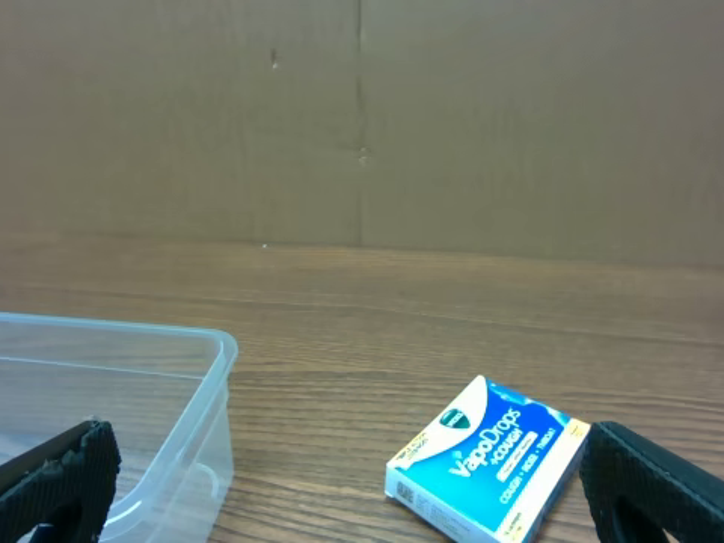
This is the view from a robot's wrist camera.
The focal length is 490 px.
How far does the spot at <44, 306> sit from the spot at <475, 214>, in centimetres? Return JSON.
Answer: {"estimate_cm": 49.8}
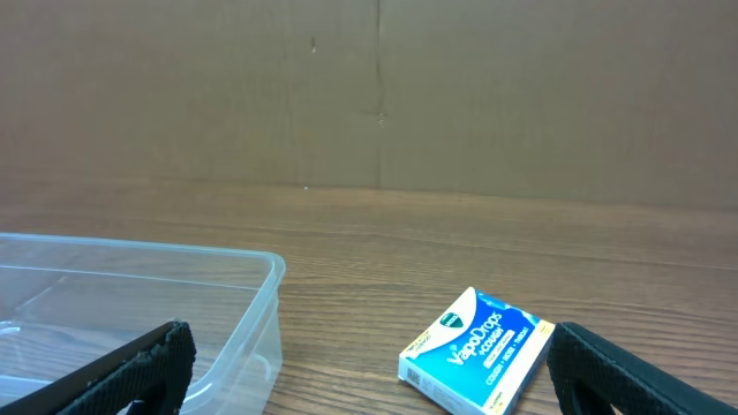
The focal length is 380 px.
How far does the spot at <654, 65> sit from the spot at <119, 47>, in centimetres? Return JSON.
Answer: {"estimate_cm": 80.9}
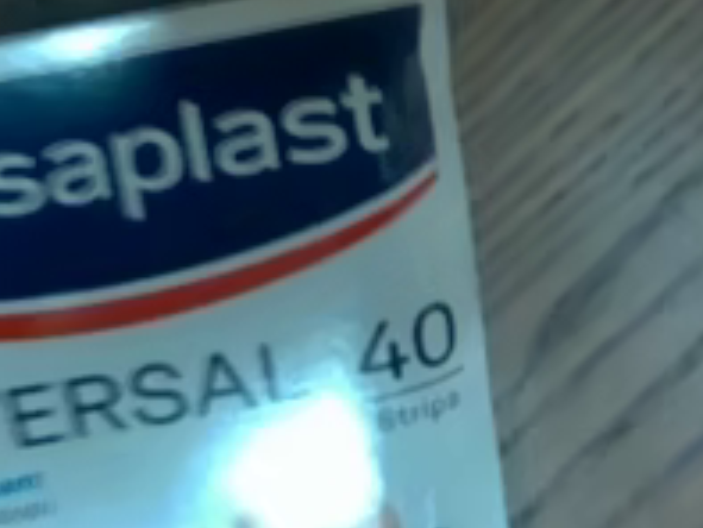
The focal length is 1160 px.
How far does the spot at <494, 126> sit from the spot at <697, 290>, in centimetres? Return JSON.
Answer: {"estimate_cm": 3.9}
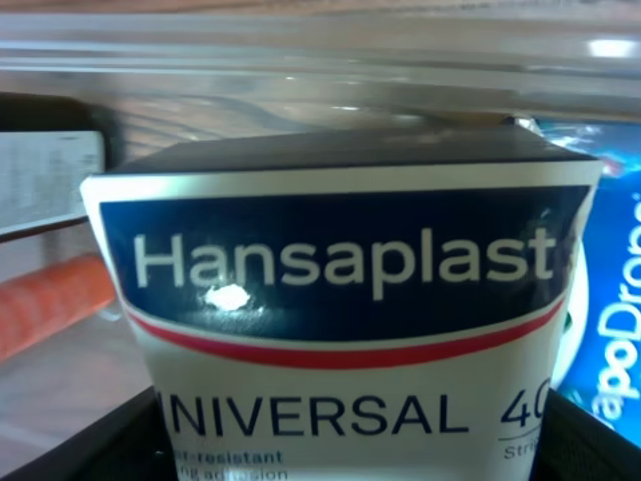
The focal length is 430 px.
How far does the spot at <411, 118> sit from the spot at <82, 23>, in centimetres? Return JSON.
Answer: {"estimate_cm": 15.4}
